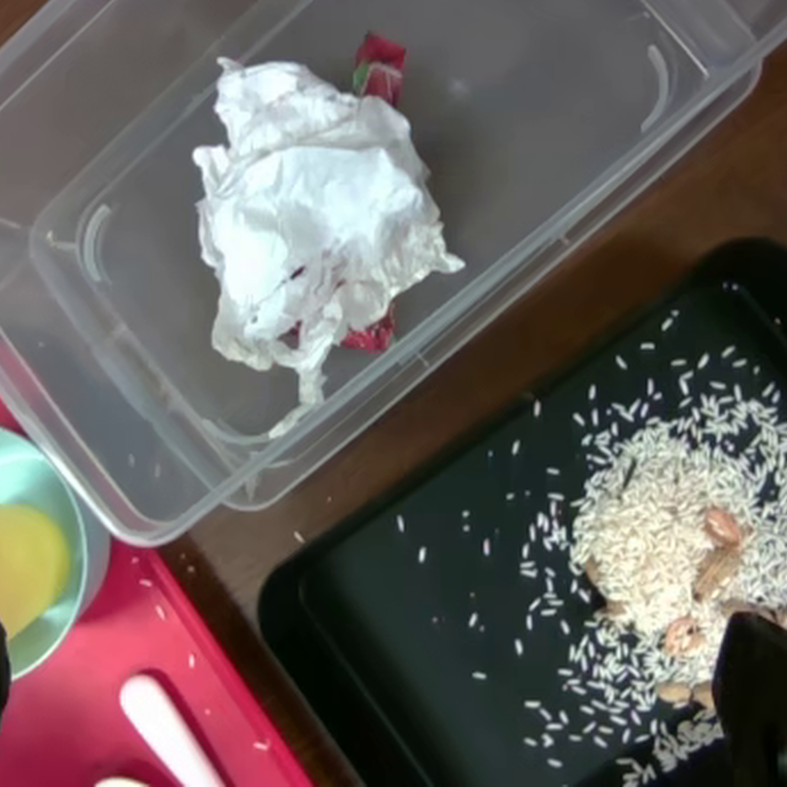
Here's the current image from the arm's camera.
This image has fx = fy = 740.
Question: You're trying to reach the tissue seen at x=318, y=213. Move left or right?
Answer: Left.

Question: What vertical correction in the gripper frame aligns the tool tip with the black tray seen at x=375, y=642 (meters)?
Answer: 0.190 m down.

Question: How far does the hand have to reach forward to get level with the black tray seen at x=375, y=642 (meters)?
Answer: 0.194 m.

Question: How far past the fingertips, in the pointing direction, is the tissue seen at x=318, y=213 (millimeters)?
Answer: 241 mm.

